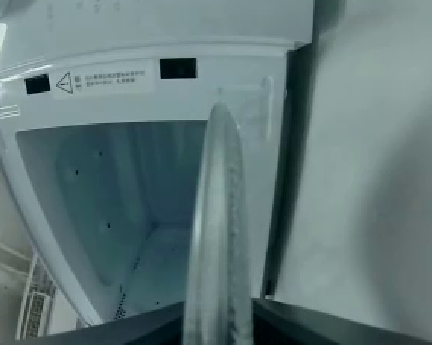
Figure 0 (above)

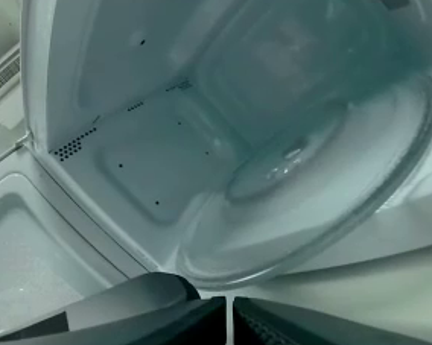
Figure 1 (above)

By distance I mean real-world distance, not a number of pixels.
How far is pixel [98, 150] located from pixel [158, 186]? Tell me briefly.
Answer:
I get 8.3 centimetres.
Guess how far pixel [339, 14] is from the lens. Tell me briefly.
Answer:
About 22.1 centimetres from the camera.
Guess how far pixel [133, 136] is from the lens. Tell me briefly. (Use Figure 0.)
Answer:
I'd say 40.3 centimetres.
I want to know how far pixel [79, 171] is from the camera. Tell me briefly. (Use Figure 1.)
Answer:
The camera is 22.3 centimetres from pixel [79, 171].
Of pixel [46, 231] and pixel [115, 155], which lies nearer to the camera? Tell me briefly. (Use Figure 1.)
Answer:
Pixel [46, 231] is nearer the lens.
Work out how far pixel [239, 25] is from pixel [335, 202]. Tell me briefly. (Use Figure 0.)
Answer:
10.2 centimetres
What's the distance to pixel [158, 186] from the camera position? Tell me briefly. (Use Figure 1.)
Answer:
It's about 28.3 centimetres away.
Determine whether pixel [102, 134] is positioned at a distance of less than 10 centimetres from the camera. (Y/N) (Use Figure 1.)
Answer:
N.
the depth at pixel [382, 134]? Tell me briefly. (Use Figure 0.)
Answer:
Close to 7.8 centimetres.
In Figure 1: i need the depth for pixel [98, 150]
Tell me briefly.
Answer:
Its depth is about 24.6 centimetres.
